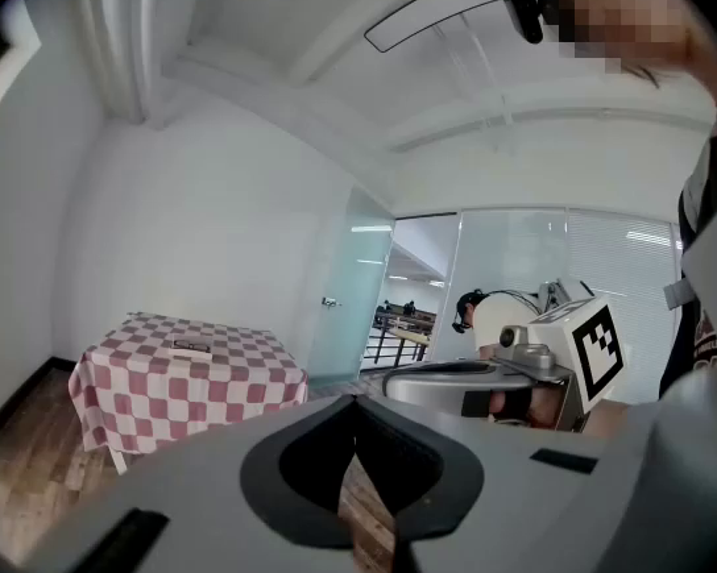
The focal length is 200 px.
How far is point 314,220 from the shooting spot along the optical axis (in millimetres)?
2023

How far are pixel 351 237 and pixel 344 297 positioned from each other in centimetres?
70.4

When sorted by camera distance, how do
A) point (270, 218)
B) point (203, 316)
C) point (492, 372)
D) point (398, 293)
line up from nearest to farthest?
point (492, 372), point (203, 316), point (270, 218), point (398, 293)

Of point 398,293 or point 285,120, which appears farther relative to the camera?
point 398,293

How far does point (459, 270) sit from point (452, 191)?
3.339ft

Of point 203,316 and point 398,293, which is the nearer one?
point 203,316

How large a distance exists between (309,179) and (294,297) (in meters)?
1.238

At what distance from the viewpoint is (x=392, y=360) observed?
3560 millimetres

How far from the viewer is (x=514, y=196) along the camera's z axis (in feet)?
5.615

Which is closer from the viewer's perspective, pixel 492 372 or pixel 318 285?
pixel 492 372

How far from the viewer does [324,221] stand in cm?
210.4

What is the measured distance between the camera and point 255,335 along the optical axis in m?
1.065

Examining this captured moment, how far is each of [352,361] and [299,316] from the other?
991 millimetres

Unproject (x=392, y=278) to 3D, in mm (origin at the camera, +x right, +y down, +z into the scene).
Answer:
(654, -156, 3839)

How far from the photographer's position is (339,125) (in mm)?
2256

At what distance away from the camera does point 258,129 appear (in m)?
1.487

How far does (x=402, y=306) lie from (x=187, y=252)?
3434 mm

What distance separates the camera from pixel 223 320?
1.511m

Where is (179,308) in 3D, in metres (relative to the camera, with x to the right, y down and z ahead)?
(-1.427, 0.163, 1.255)

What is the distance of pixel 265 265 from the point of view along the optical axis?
174.1cm

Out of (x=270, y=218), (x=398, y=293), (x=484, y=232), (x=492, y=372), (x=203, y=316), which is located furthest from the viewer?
(x=398, y=293)

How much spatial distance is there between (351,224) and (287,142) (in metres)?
1.115

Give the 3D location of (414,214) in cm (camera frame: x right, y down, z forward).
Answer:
(75.1, -97.8, 255.6)
